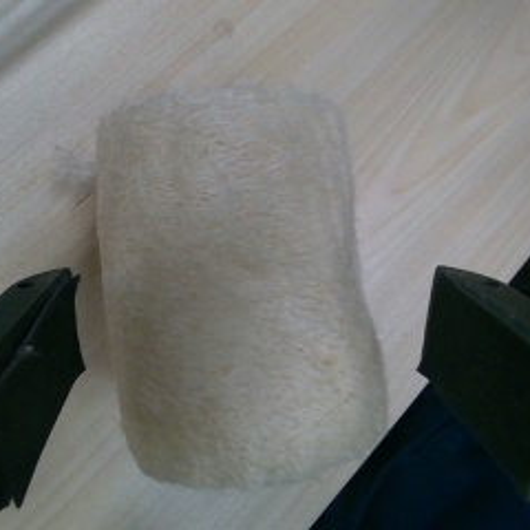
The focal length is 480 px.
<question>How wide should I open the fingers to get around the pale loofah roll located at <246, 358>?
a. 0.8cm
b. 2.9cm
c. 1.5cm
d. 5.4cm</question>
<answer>d. 5.4cm</answer>
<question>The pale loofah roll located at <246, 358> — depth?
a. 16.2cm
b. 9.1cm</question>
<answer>b. 9.1cm</answer>
